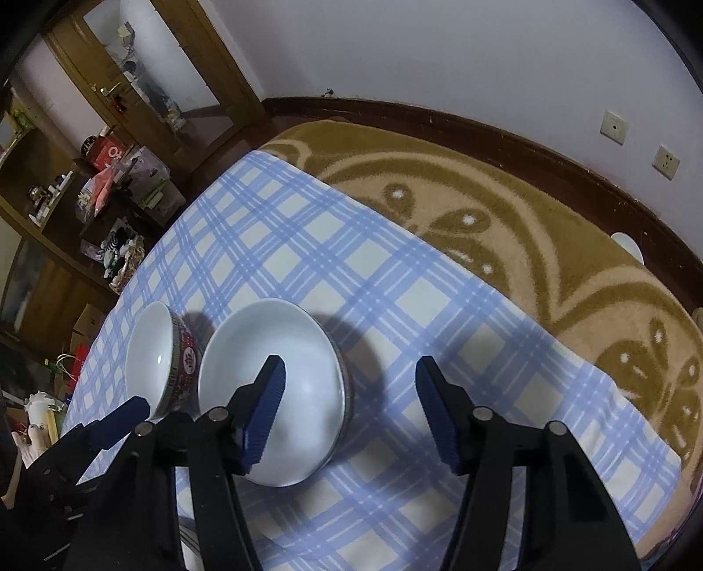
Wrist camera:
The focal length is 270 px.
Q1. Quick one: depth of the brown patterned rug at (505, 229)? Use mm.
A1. 202 mm or so.

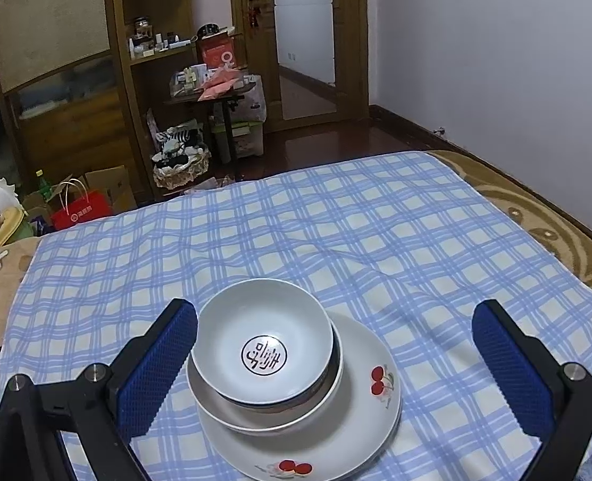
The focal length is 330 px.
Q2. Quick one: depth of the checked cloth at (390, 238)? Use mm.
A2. 457 mm or so.

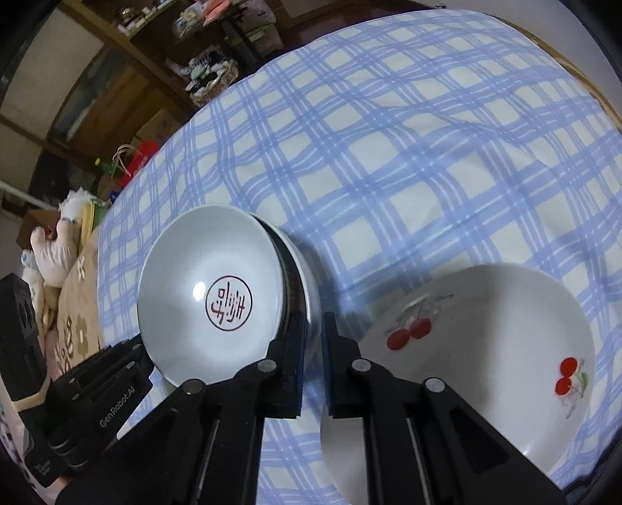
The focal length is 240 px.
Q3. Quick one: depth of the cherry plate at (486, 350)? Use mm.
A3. 110 mm or so.

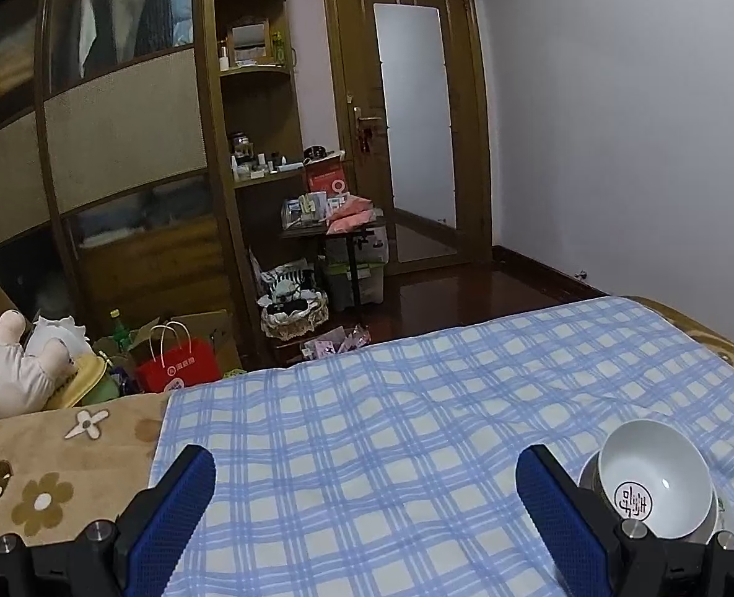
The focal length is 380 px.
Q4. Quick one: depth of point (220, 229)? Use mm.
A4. 1336 mm or so.

